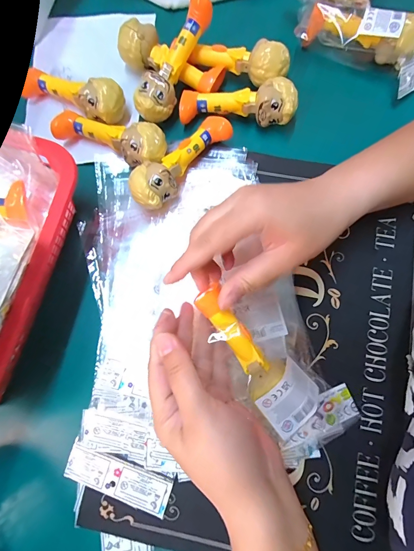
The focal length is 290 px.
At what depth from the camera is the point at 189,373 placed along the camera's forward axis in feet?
0.641

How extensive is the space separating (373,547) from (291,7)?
22.48 inches

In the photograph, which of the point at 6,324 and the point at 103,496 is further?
the point at 103,496

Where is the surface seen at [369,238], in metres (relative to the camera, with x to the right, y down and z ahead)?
(0.168, -0.038, 0.298)

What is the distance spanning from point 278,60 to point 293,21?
11.2 centimetres

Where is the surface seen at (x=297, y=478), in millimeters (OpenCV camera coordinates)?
(81, 182, 258)

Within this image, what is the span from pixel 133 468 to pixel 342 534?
0.191 m

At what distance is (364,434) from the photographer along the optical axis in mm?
264

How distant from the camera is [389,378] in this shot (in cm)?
27.1

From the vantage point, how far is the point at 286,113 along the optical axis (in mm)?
296

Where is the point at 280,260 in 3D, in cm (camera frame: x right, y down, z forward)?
(5.3, -1.1, 20.7)

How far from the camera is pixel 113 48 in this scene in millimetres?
348

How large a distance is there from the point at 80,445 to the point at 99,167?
0.285m

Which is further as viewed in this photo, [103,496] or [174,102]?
[174,102]

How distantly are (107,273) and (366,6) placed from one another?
38.6 centimetres

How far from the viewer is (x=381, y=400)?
0.268m

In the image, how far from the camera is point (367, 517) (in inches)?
9.86

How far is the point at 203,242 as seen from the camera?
0.195m

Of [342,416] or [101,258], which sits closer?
[342,416]

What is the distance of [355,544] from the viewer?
0.247m

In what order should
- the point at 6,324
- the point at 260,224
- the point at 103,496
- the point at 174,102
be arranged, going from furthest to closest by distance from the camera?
the point at 174,102
the point at 103,496
the point at 6,324
the point at 260,224

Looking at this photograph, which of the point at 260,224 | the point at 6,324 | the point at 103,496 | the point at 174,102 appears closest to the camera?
the point at 260,224

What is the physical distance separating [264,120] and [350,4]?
151mm
